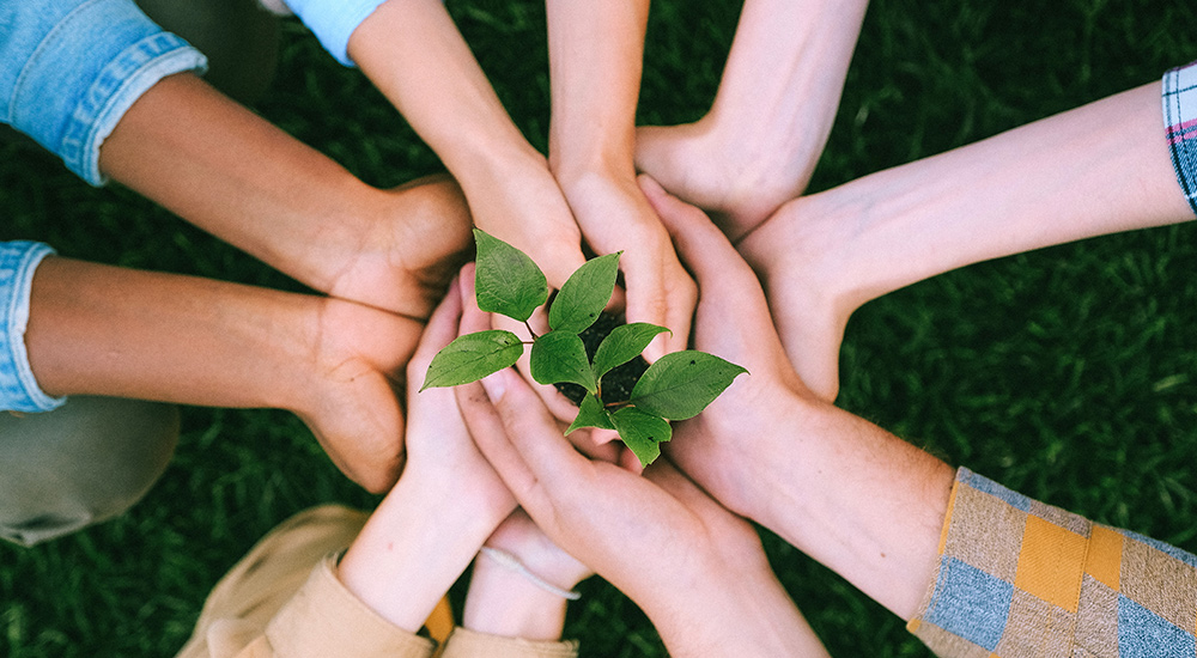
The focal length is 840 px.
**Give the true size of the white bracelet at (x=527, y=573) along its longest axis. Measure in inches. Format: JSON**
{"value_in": 2.7}

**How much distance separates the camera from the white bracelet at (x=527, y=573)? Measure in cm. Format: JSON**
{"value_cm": 52.7}

